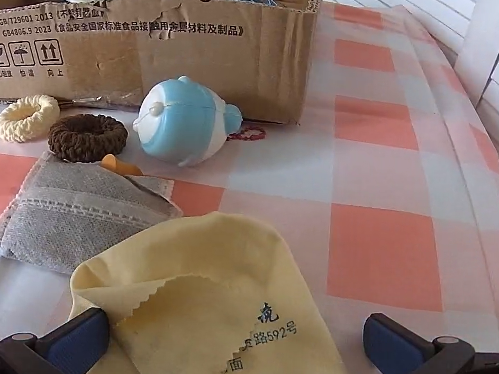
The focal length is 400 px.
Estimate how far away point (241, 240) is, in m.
0.152
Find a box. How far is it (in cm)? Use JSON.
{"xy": [26, 45], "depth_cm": 21.0}
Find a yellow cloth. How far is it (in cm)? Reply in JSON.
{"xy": [220, 332], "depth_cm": 13.8}
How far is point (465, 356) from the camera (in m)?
0.085
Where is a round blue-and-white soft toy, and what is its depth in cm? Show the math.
Location: (185, 122)
Edges: (165, 160), (206, 87)
Size in pixels = √((206 - 165)² + (160 - 87)²) = 84 px
True size ≈ 4.1 cm
Distance = focal length · true size / size in pixels = 400 · 4.1 / 84 = 19.5 cm
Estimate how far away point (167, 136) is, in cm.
18.2
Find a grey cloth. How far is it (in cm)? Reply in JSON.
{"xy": [67, 212], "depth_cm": 16.4}
